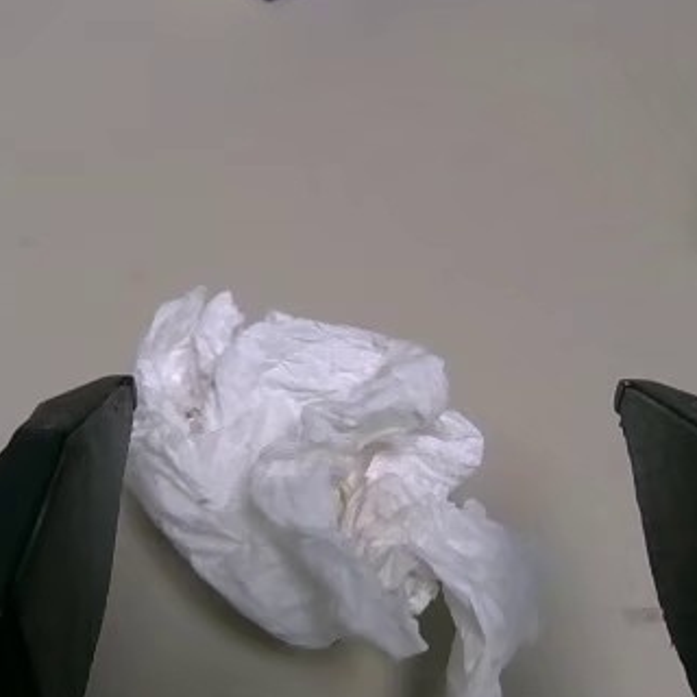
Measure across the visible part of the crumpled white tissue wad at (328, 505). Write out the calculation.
Actual span ≈ 5.7 cm
Endpoints: (268, 630), (409, 342)
Span in the image = √((409 − 268)² + (630 − 342)²) = 321 px
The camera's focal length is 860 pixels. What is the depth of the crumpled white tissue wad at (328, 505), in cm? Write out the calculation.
Distance from the camera = focal length × actual span / span in the image = 860 × 5.7 / 321 = 15.3 cm
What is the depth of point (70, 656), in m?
0.092
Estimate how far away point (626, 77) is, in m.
0.264
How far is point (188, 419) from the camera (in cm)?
16.0
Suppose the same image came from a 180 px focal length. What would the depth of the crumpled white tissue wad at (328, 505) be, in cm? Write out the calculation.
Distance from the camera = focal length × actual span / span in the image = 180 × 5.7 / 321 = 3.2 cm
